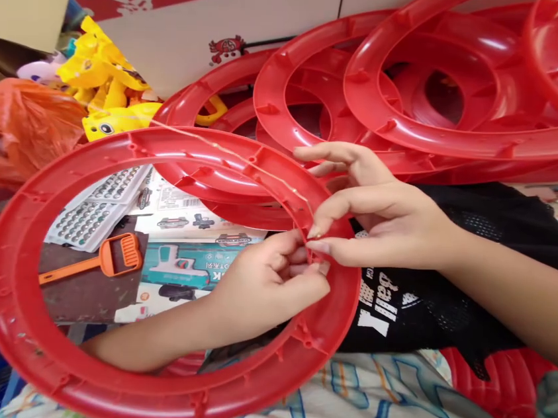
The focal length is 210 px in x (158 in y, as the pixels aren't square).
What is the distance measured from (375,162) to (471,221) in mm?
150

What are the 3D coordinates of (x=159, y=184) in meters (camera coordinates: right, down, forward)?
(-0.195, -0.054, 0.336)

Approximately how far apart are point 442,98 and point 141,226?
522 mm

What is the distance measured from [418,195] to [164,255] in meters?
0.30

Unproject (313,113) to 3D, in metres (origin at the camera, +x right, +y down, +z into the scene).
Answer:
(0.058, -0.212, 0.359)

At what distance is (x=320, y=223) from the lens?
136mm

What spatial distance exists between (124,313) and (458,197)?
1.349 feet

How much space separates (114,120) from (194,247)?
28.0 centimetres

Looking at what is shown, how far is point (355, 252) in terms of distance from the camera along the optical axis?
129mm

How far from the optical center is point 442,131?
0.710 ft

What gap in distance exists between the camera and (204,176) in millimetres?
253

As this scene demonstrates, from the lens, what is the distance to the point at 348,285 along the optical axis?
0.16 m

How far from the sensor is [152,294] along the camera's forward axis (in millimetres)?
265

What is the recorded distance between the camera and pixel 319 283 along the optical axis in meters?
0.14

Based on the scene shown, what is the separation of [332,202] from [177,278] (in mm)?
246

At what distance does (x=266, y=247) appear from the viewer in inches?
5.96

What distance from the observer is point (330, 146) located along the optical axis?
5.36 inches

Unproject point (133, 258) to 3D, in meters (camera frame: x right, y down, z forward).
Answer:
(-0.198, 0.089, 0.280)
